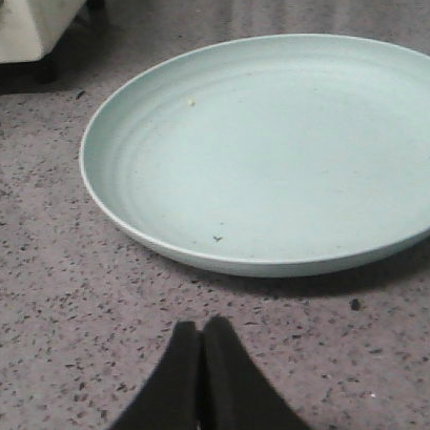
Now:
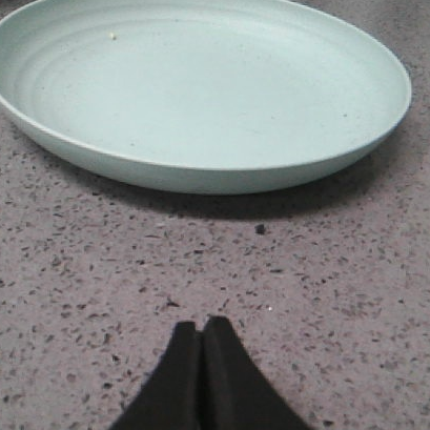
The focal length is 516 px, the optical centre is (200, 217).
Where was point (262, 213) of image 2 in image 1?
[354, 285]
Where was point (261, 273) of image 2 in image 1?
[360, 356]
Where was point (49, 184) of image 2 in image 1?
[153, 276]
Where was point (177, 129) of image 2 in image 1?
[261, 200]
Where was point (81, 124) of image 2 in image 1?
[172, 207]
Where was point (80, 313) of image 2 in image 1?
hidden
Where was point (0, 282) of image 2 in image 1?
[123, 386]
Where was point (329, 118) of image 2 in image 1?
[414, 162]
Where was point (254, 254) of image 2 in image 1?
[352, 334]
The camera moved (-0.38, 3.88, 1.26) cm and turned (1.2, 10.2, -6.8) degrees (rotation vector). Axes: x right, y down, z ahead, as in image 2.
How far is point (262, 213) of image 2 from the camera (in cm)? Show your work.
Match in image 1: (354, 285)
Lens distortion: small
With the camera's turn undone = (354, 285) rotated by (-1.2, -10.2, 6.8) degrees = (249, 305)
Disparity in y = 305 - 213 = 92 px
Pixels from centre = 305 - 217 = 88 px
Depth = (focal length * move down - pixels from centre * move ahead) / disparity = (516 * 3.88 - 88 * 1.26) / 92 = (2002.08 - 110.88) / 92 = 1891.2 / 92 = 20.6 cm
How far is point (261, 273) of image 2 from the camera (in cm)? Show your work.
Match in image 1: (360, 356)
Lens distortion: small
With the camera's turn undone = (360, 356) rotated by (-1.2, -10.2, 6.8) degrees = (247, 375)
Disparity in y = 375 - 273 = 102 px
Pixels from centre = 375 - 217 = 158 px
Depth = (focal length * move down - pixels from centre * move ahead) / disparity = (516 * 3.88 - 158 * 1.26) / 102 = (2002.08 - 199.08) / 102 = 1803 / 102 = 17.7 cm
